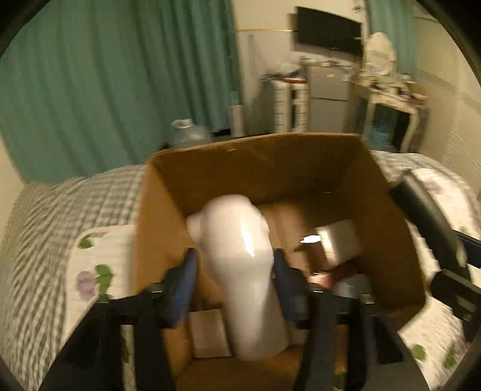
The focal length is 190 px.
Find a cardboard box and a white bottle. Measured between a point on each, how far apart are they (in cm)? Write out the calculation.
Cardboard box: at (306, 181), depth ≈ 19.8 cm
White bottle: at (234, 230), depth ≈ 9.9 cm
Difference in the image plane ≈ 9.2 cm
Depth difference = 19.8 - 9.9 = 9.9 cm
Straight-line distance = √(difference in the image plane² + depth difference²) = √(9.2² + 9.9²) = 13.5 cm
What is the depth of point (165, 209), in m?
0.15
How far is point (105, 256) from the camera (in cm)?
19.7
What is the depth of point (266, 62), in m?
1.35
